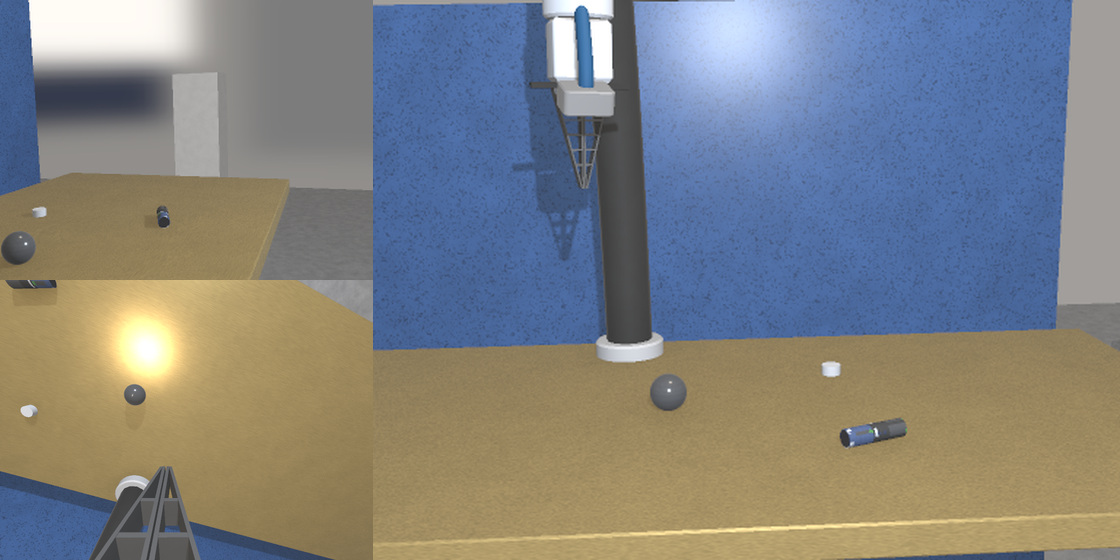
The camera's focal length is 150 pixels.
Distance of the ball at (135,394) from the lens?
A. 46.6 centimetres
B. 15.8 centimetres
C. 27.1 centimetres
D. 80.1 centimetres
=> C
Distance of the cap at (29,410) from the lens?
A. 49.5 centimetres
B. 29.9 centimetres
=> B
Distance of the battery at (30,282) from the lens?
A. 11.0 centimetres
B. 23.4 centimetres
=> B
Distance of the point at (315,421) from the lens?
A. 34.4 centimetres
B. 72.9 centimetres
=> A
Distance of the point at (52,456) from the lens?
A. 20.2 centimetres
B. 34.6 centimetres
=> B
Distance of the point at (85,468) from the lens?
A. 66.5 centimetres
B. 35.9 centimetres
=> B
Please verify whether the lens is less than 100 centimetres from the point at (216,543).
A. Yes
B. No
=> A
Any idea how far the ball at (135,394) is from the battery at (30,282)?
A. 22.5 centimetres
B. 46.8 centimetres
=> A
